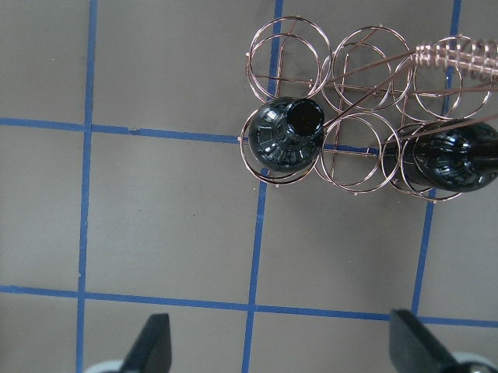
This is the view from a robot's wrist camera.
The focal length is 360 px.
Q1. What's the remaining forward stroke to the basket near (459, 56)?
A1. Approx. 25 mm.

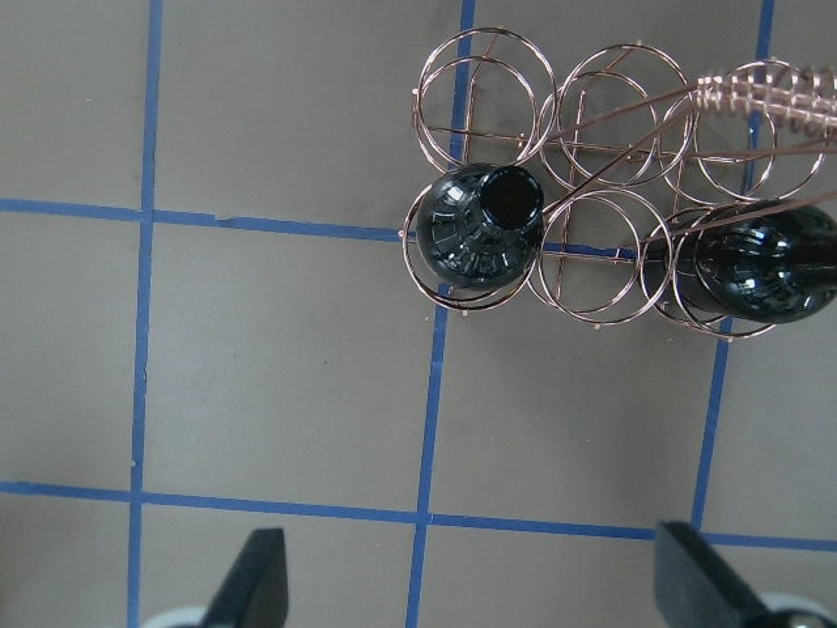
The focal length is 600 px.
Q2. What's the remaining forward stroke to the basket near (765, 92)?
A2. Approx. 24 mm.

